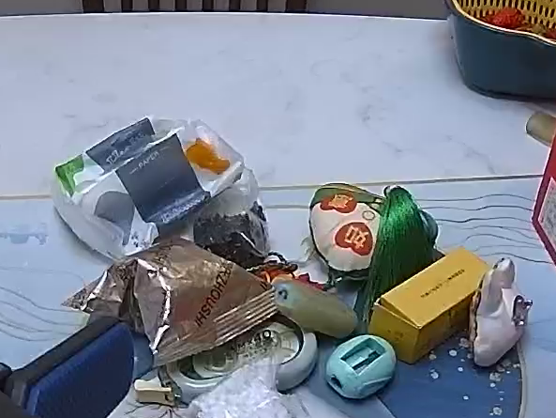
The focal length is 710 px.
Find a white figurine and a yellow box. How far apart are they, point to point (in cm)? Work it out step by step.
White figurine: pixel (499, 302), depth ~ 37.4 cm
Yellow box: pixel (428, 298), depth ~ 38.3 cm
Gap in the image plane ~ 3.8 cm
Depth gap = 38.3 - 37.4 = 0.9 cm
Straight-line distance = sqrt(gap in the image plane**2 + depth gap**2) = sqrt(3.8**2 + 0.9**2) = 3.9 cm
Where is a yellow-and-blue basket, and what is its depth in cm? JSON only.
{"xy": [532, 40], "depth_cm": 58.6}
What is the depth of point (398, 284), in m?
0.414
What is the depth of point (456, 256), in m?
0.413
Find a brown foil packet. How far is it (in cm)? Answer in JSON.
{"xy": [189, 295], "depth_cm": 34.3}
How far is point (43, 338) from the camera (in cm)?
36.0
